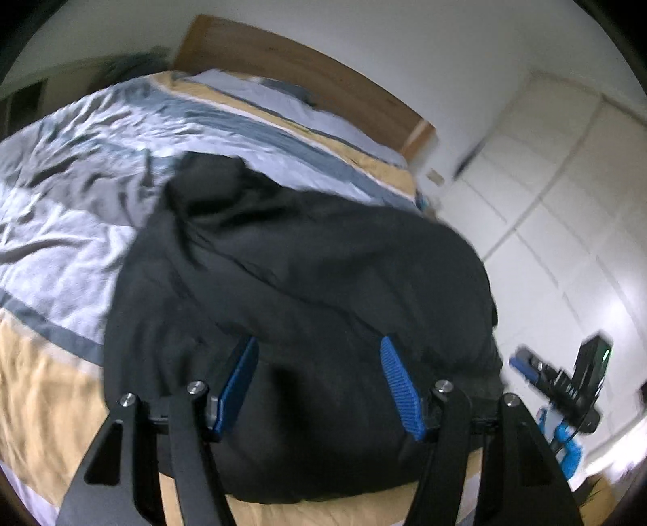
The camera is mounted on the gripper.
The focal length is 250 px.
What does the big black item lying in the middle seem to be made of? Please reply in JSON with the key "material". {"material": "fabric"}
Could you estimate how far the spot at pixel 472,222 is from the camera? 5.2 ft
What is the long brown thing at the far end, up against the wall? It is the headboard of a bed.
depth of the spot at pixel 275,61 3.6 ft
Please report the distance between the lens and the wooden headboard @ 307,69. 3.8 ft
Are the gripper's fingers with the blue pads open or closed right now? Open
